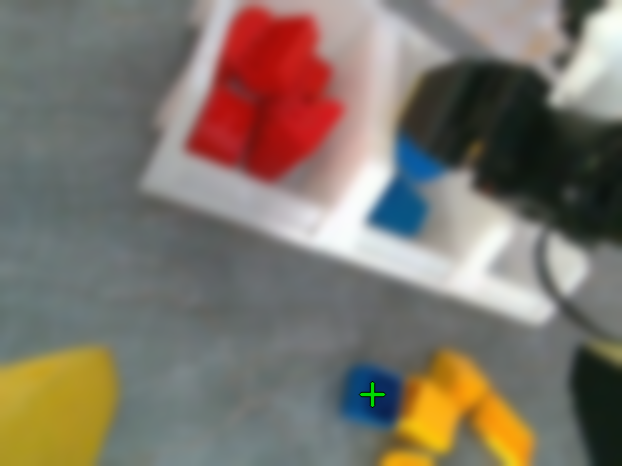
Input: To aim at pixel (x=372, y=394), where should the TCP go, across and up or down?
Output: right by 21 mm, then down by 170 mm
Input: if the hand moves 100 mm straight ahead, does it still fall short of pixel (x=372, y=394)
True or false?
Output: true
